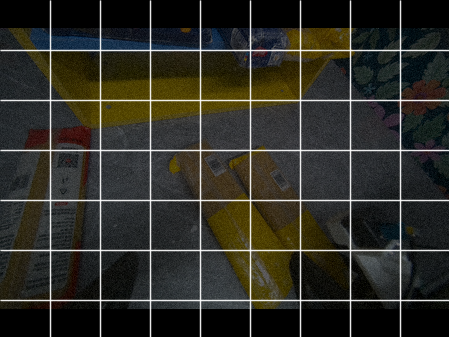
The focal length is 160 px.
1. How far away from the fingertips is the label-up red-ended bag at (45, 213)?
Around 24.8 cm.
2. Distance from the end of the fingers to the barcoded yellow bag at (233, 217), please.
Around 14.2 cm.
